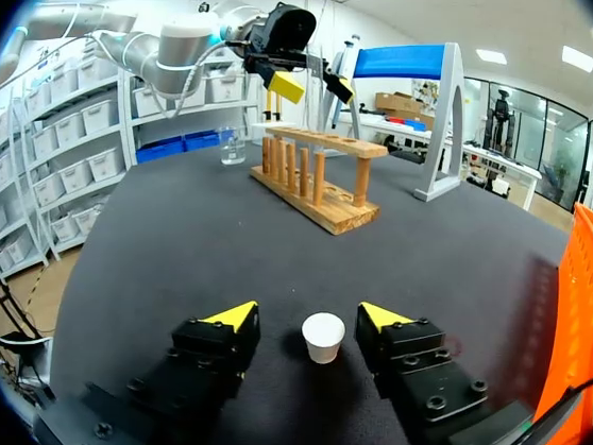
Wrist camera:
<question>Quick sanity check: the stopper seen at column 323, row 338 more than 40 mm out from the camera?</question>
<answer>Yes.</answer>
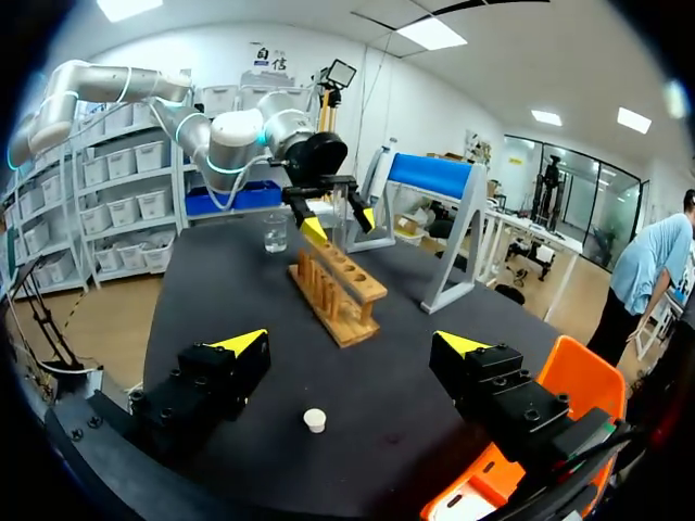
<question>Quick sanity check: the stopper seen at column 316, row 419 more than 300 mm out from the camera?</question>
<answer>No.</answer>
